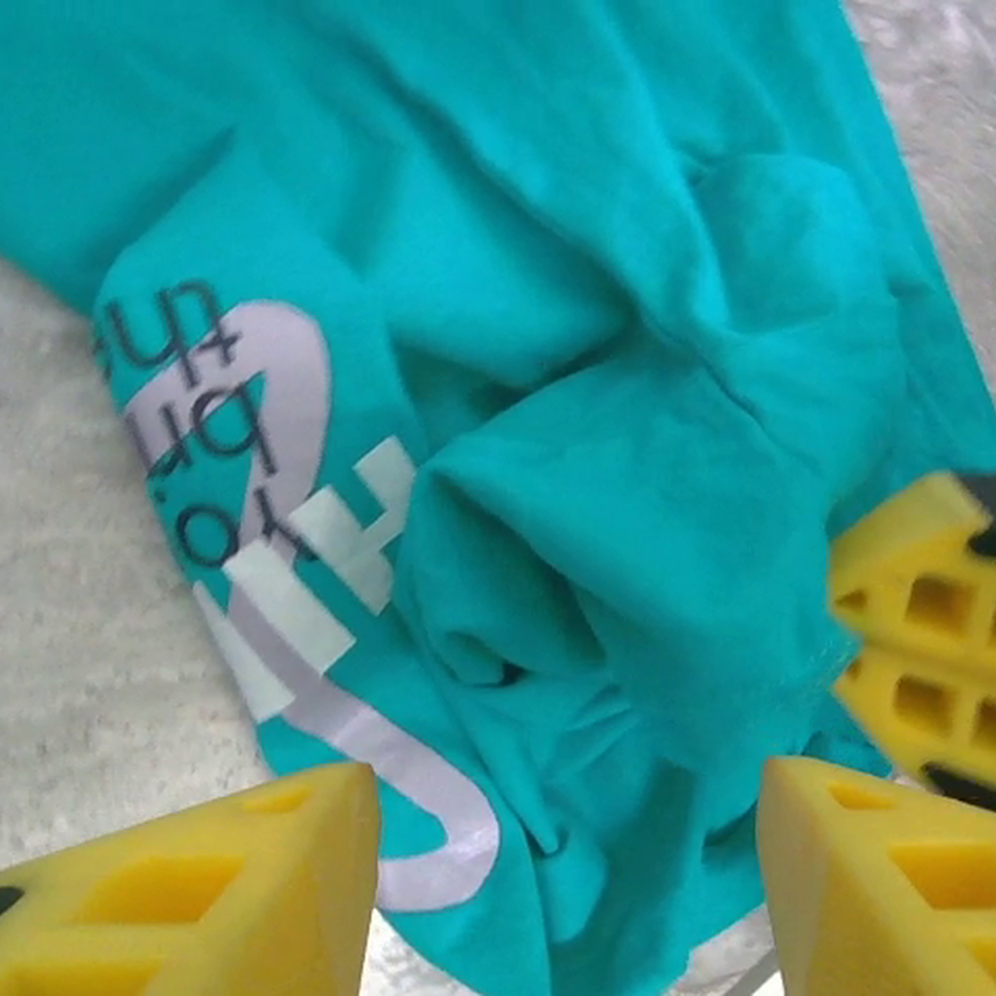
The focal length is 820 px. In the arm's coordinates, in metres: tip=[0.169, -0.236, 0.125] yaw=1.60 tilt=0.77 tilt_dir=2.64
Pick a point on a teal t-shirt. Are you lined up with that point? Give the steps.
Teal t-shirt: at (528, 322)
Spot straight below the gripper: (367, 737)
Gap right in the image ≈ 0.028 m
Gap up in the image ≈ 0.093 m
Image right, in the arm's axes = (cos(yaw), sin(yaw)) = (cos(1.60), sin(1.60)) = (-0.029, 1.000)
Image up, in the arm's axes = (-sin(yaw), cos(yaw)) = (-1.000, -0.029)
Move = gap right * image right + gap up * image up = 0.028 * (-0.029, 1.000) + 0.093 * (-1.000, -0.029) = (-0.094, 0.025) m
Goal = tip + move = (0.169, -0.236) + (-0.094, 0.025) = (0.075, -0.211) m
Distance to move = sqrt((-0.094)^2 + 0.025^2) = 0.097 m
Lined up (within 0.02 m)? 0.097 >= 0.02, so no
